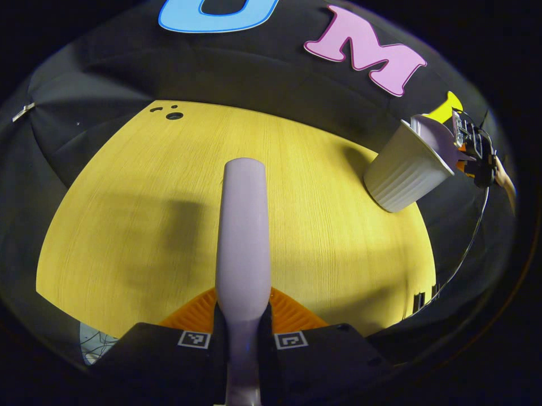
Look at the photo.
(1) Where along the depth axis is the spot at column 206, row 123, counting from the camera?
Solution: 462 mm
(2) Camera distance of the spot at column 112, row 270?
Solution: 179 mm
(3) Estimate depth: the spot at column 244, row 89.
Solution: 480 mm
